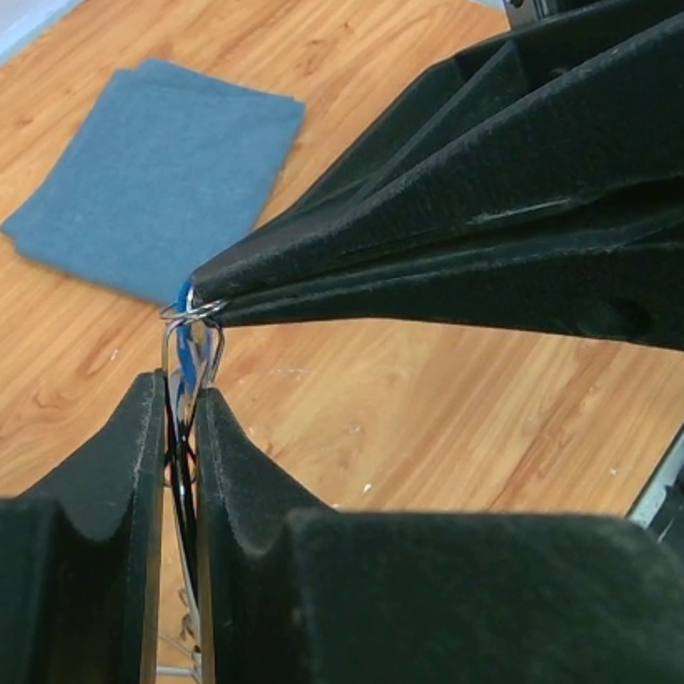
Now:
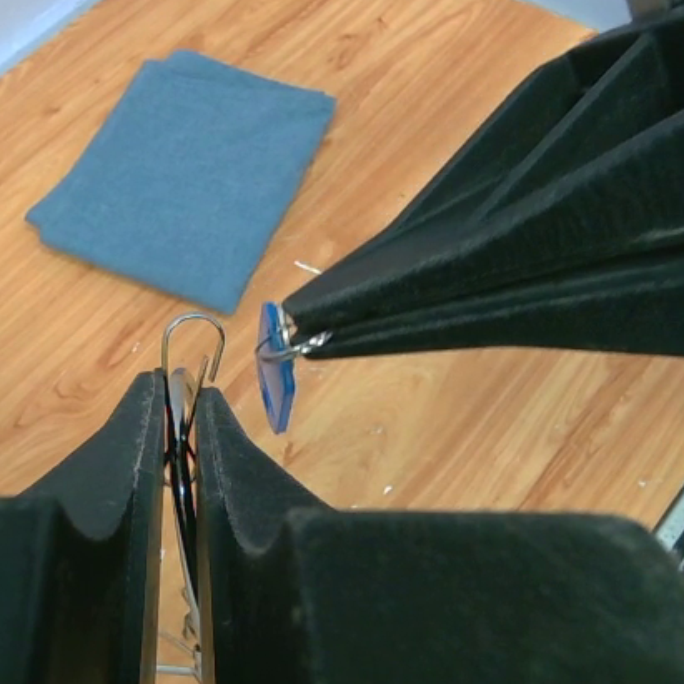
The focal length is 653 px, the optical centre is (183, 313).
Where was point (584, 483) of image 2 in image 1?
[558, 473]
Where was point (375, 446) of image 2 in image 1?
[353, 445]
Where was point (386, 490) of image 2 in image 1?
[366, 487]
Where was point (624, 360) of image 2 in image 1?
[590, 350]
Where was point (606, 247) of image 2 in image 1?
moved
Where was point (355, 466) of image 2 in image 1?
[334, 465]
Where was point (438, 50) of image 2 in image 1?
[403, 54]
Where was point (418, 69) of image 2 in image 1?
[385, 72]
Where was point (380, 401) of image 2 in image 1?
[357, 400]
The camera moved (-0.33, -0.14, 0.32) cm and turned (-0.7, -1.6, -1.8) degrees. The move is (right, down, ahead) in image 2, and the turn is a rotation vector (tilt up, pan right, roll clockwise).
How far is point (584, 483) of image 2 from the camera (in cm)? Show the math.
Match in image 1: (558, 473)
Lens distortion: small
Without the rotation = (558, 473) rotated by (0.7, 1.6, 1.8) degrees = (576, 479)
Shift in x = 576 − 584 = -8 px, too small to triangulate
Depth by eye ≈ 43.2 cm
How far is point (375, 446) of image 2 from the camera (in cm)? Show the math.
Match in image 1: (353, 445)
Lens distortion: small
Without the rotation = (353, 445) rotated by (0.7, 1.6, 1.8) degrees = (368, 443)
Shift in x = 368 − 375 = -7 px, too small to triangulate
Depth by eye ≈ 46.4 cm
